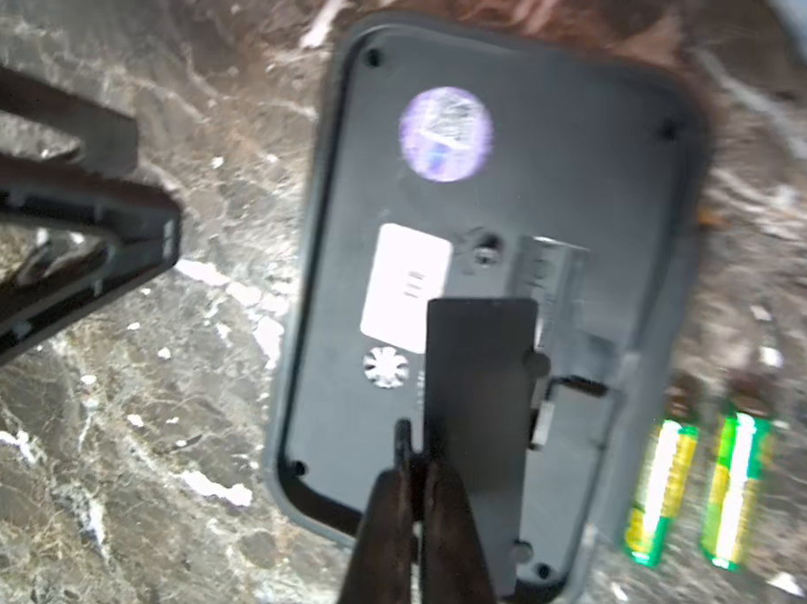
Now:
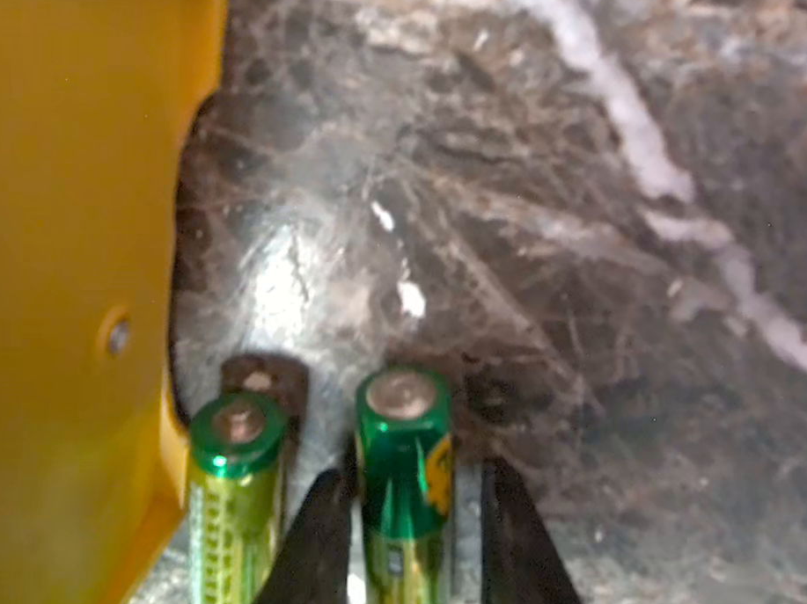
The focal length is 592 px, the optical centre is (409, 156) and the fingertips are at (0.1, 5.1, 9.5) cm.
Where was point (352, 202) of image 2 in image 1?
[743, 304]
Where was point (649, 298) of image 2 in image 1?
out of view
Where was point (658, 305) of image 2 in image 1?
out of view
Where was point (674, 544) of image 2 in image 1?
out of view
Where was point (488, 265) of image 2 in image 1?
out of view
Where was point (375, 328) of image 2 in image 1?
[747, 369]
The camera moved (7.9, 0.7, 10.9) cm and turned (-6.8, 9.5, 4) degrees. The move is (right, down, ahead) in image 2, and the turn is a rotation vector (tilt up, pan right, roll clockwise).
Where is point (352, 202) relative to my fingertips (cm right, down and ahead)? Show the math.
Same point in image 1: (743, 304)
Lens distortion: small
Corrected for the turn = (743, 304) rotated by (6.8, -9.5, -4) degrees = (625, 205)
Disparity in x = 625 − 352 = 273 px
Pixels from centre = 625 − 409 = 216 px
Depth = (focal length × move right − pixels from centre × move ahead) / disparity = (592 × 7.9 − 216 × 10.9) / 273 = (4676.8 − 2354.4) / 273 = 2322.4 / 273 = 8.5 cm
Right of the camera = (x − centre x) × depth / focal length = (352 − 409) × 8.5 / 592 = -0.8 cm
Down from the camera = (y − centre y) × depth / focal length = (202 − 156) × 8.5 / 592 = 0.7 cm
From the fingertips = (right, down, depth) − fingertips = (-0.8, 0.7, 8.5) − (0.1, 5.1, 9.5) = (-0.9, -4.4, -1.0) cm
Between the fingers? no
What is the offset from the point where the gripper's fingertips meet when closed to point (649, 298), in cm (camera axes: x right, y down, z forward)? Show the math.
Same point in image 1: out of view, so can't triangulate
Depth ≈ 8.5 cm
Right of the camera = (x − centre x) × depth / focal length = (649 − 409) × 8.5 / 592 = 3.4 cm
Down from the camera = (y − centre y) × depth / focal length = (298 − 156) × 8.5 / 592 = 2.0 cm
From the fingertips = (right, down, depth) − fingertips = (3.4, 2.0, 8.5) − (0.1, 5.1, 9.5) = (3.3, -3.1, -1.0) cm
Between the fingers? no
